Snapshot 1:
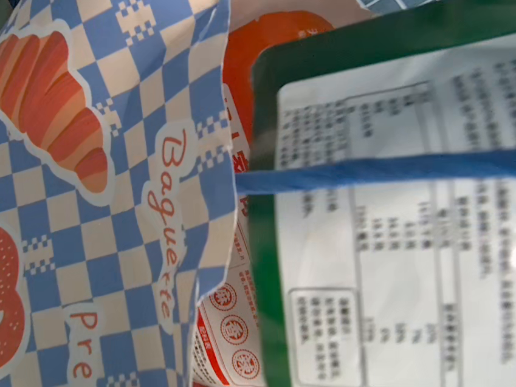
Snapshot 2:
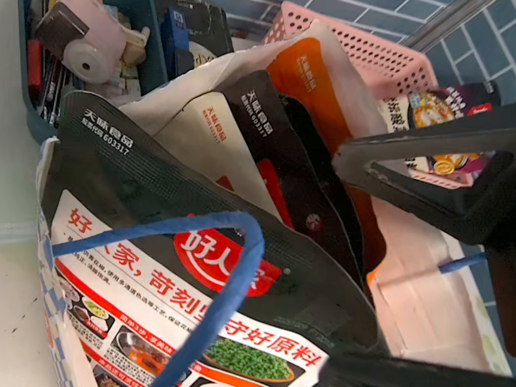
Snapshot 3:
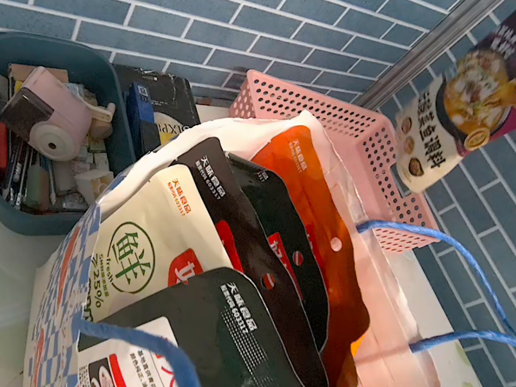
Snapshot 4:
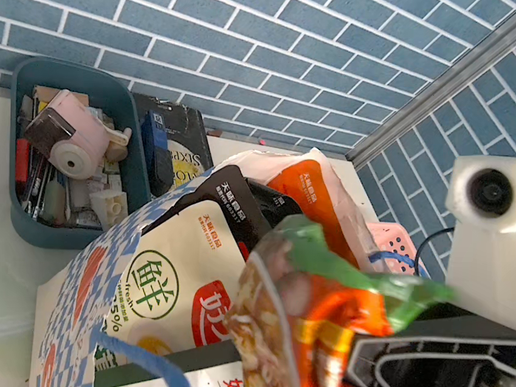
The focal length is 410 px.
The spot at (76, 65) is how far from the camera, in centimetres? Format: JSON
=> {"result_cm": 52.4}
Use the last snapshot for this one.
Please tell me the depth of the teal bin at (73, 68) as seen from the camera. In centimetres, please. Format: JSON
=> {"result_cm": 52.1}
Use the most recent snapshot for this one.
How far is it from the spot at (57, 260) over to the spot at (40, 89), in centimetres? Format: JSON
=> {"result_cm": 22.2}
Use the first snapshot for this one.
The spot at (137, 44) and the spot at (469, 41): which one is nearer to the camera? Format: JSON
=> {"result": "spot at (469, 41)"}
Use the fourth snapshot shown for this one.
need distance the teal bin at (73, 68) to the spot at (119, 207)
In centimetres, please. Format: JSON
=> {"result_cm": 20.0}
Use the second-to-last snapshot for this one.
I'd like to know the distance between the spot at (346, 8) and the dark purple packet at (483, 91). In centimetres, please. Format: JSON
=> {"result_cm": 25.0}
